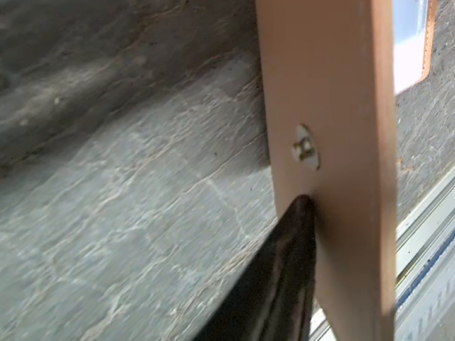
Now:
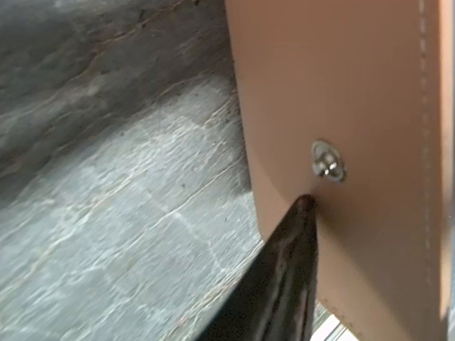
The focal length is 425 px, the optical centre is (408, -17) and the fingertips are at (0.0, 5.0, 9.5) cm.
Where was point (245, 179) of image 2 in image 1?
[266, 153]
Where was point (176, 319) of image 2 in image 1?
[204, 280]
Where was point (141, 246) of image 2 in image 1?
[177, 209]
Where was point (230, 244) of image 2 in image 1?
[254, 213]
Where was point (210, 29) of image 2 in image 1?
[244, 8]
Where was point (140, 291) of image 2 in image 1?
[174, 252]
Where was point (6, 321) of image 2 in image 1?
[60, 272]
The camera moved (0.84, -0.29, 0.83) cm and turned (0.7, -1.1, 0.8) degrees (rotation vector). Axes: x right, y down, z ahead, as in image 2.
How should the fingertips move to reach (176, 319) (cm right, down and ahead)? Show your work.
In image 1: (204, 280)
Lens distortion: small
Corrected for the turn = (204, 280) rotated by (-0.7, 1.1, -0.8) degrees = (216, 288)
Shift in x = 216 - 176 = 40 px
Pixels from centre = 216 - 408 = -192 px
Depth = (focal length * move right - pixels from centre * move ahead) / shift = (425 * 0.84 - (-192) * 0.83) / 40 = (357 - (-159.36)) / 40 = 516.36 / 40 = 12.9 cm
Right of the camera: about -7.1 cm
Down from the camera: about 9.6 cm
From the fingertips = (right, down, depth) - fingertips = (-7.1, 9.6, 12.9) - (0.0, 5.0, 9.5) = (-7.1, 4.6, 3.4) cm
Would the fingertips close on that exact spot? no
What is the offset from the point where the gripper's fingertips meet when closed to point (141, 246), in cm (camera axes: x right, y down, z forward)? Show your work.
In image 1: (177, 209)
Lens distortion: small
Corrected for the turn = (177, 209) rotated by (-0.7, 1.1, -0.8) degrees = (189, 217)
Shift in x = 189 - 141 = 48 px
Pixels from centre = 189 - 408 = -219 px
Depth = (focal length * move right - pixels from centre * move ahead) / shift = (425 * 0.84 - (-219) * 0.83) / 48 = (357 - (-181.77)) / 48 = 538.77 / 48 = 11.2 cm
Right of the camera: about -7.1 cm
Down from the camera: about 6.5 cm
From the fingertips = (right, down, depth) - fingertips = (-7.1, 6.5, 11.2) - (0.0, 5.0, 9.5) = (-7.1, 1.5, 1.7) cm
Would the fingertips close on that exact spot? no
